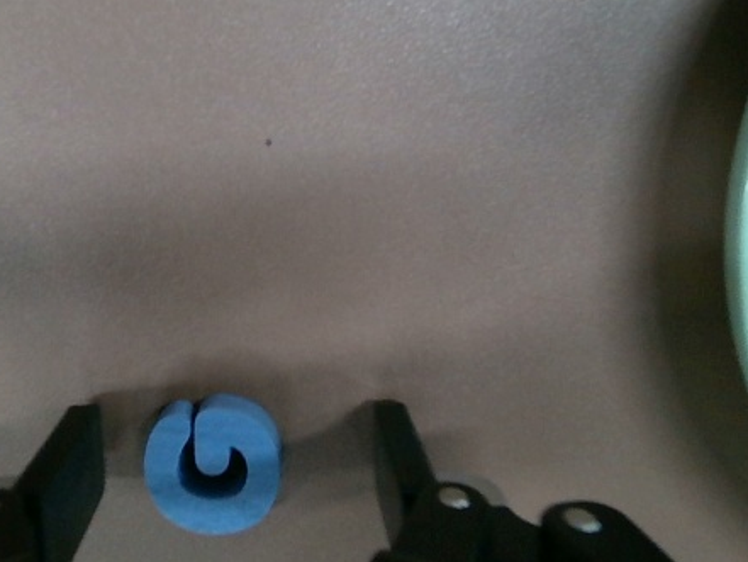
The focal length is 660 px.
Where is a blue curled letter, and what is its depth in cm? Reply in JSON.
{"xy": [212, 462], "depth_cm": 15.0}
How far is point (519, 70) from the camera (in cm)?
14.2
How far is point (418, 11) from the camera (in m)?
0.141
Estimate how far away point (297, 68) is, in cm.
14.3
